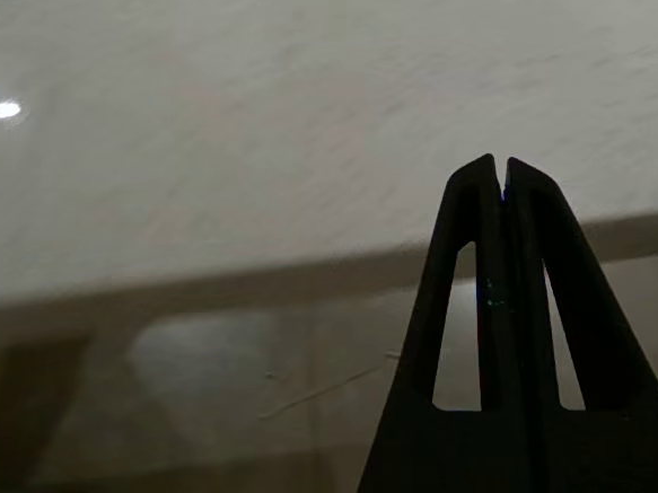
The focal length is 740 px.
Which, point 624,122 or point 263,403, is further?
point 263,403

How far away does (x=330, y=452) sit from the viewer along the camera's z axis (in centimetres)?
105.7

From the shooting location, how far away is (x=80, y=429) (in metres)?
1.15

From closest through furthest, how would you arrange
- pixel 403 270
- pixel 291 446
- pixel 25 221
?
pixel 403 270 → pixel 25 221 → pixel 291 446

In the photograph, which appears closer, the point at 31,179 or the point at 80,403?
the point at 31,179

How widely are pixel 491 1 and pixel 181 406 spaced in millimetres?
942

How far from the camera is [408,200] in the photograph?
0.881 feet

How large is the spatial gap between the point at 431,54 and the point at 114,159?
134 millimetres

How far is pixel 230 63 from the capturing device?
31.6cm

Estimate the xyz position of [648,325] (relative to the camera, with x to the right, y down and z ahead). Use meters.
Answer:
(0.460, 0.114, 0.997)

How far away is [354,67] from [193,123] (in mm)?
69

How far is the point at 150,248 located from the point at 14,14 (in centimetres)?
14.8

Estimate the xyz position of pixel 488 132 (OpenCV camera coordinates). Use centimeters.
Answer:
(6.2, -4.4, 27.6)

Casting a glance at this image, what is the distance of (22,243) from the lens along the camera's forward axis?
0.29 meters

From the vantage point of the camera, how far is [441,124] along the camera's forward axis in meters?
0.28

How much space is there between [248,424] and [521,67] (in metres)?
0.90

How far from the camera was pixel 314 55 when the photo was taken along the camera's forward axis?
31.0 cm

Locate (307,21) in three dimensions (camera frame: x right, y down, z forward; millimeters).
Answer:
(-8, -98, 319)

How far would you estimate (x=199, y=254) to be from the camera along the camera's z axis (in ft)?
0.90

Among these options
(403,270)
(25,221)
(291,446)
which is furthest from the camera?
(291,446)

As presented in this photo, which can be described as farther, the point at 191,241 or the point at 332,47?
the point at 332,47

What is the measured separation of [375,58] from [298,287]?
0.10 metres

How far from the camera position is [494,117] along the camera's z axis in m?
0.28
